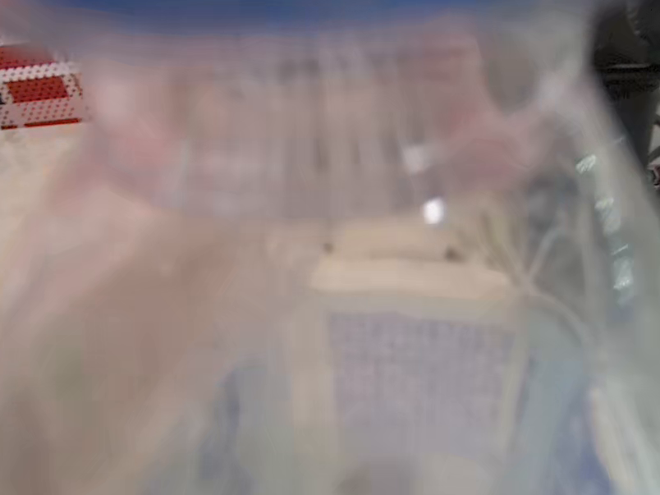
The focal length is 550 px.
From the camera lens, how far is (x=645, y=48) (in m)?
0.23

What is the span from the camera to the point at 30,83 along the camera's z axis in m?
0.69

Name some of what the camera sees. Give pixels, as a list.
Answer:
- blurred clear bottle (352, 405)

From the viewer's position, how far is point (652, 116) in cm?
25.9

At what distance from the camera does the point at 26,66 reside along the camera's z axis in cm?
67.7

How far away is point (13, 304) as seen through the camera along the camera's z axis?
0.32m

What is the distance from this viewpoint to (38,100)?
695mm

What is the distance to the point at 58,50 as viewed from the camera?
2.180 ft

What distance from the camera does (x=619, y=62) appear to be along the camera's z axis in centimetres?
24.3
